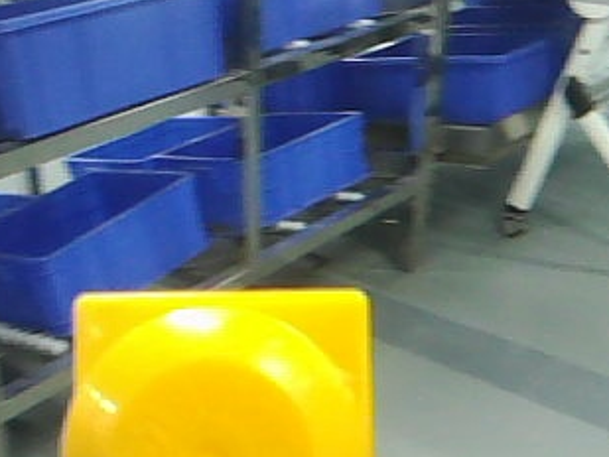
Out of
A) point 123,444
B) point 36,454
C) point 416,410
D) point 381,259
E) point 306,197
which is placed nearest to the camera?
point 123,444

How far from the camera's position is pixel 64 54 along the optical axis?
1.43m

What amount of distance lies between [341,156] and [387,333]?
0.43 m

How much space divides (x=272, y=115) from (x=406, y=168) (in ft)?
1.20

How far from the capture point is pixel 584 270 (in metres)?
2.58

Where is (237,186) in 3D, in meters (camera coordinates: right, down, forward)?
(-0.142, -0.089, 2.061)

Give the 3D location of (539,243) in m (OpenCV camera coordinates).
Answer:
(0.635, 0.044, 2.725)

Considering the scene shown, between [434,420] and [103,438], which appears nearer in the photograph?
[103,438]

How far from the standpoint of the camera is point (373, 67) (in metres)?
2.60

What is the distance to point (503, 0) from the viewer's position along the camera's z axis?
3222 mm

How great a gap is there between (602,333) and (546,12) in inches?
44.24

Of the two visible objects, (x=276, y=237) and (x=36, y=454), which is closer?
(x=36, y=454)

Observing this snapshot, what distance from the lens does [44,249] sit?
204.1 cm

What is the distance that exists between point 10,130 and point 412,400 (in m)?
1.02

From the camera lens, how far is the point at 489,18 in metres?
3.01

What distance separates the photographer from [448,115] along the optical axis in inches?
100.29

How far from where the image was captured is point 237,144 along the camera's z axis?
7.625 ft

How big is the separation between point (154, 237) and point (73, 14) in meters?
0.56

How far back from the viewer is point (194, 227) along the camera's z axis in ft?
6.45

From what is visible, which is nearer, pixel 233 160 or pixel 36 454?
pixel 36 454

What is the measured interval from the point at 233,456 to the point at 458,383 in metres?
2.05

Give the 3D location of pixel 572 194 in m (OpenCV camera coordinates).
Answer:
(0.805, -0.100, 3.044)

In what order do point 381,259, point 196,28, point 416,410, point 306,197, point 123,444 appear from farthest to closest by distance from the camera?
point 381,259 → point 306,197 → point 416,410 → point 196,28 → point 123,444
